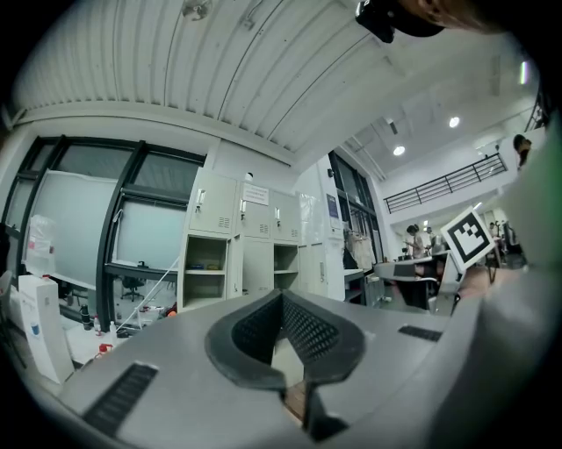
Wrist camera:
sensor-to-point at 301,142 distance: 1.81 m
closest between the lockers at 238,264 and the point at 350,165: the lockers at 238,264
depth reading for the point at 228,161: 1.46 m
